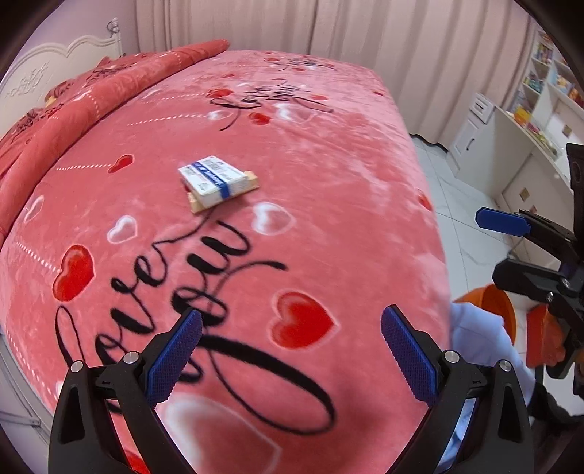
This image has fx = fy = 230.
> From the camera, how far is the pink blanket near <329, 190>? Use millimeters.
293 mm
> distance camera the point at <166, 197>
Use millimeters.
270 mm
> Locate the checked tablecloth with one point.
I can't answer that: there isn't a checked tablecloth in the photo.
> Point to the white-and-blue box, then give the depth in millimeters.
<214, 179>, 233 mm
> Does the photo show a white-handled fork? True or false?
false
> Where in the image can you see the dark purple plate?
I can't tell, because I don't see any dark purple plate.
